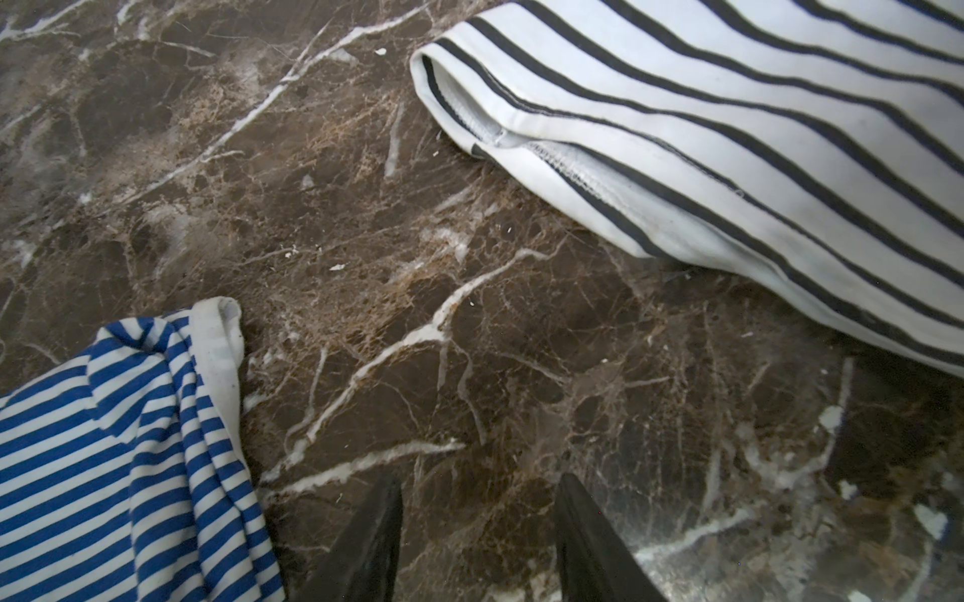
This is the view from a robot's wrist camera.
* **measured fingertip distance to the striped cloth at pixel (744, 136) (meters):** 0.158
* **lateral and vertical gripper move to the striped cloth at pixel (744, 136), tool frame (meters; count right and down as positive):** 0.106, -0.082
